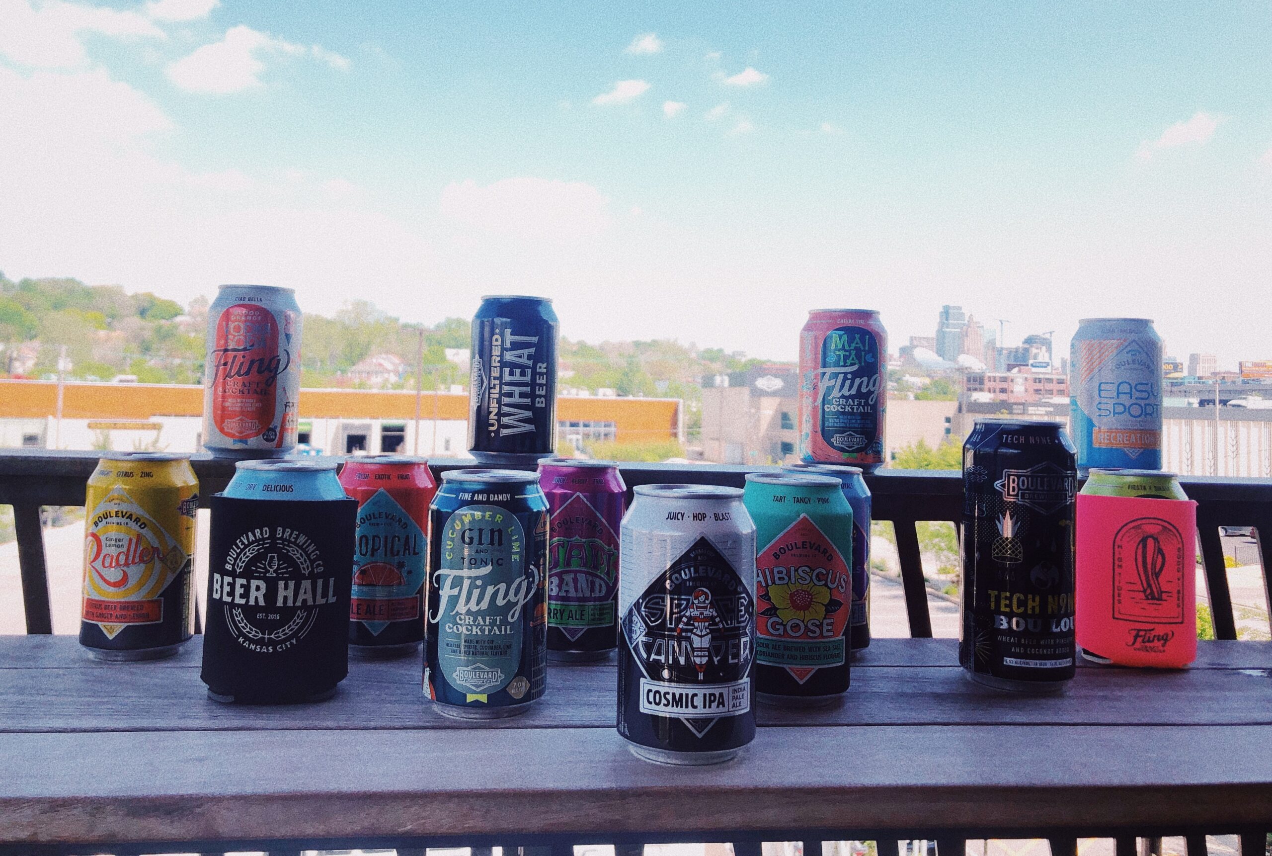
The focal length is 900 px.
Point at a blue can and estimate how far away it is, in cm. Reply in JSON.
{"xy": [487, 594], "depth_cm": 43.9}
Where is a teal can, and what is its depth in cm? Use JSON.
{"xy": [802, 585], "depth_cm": 47.1}
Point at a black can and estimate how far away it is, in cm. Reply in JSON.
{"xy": [1018, 556], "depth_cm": 50.7}
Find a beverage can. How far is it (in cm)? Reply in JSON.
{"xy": [139, 556], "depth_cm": 53.3}
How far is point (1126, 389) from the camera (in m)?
0.66
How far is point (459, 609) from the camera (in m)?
0.44
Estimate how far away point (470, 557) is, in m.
0.44
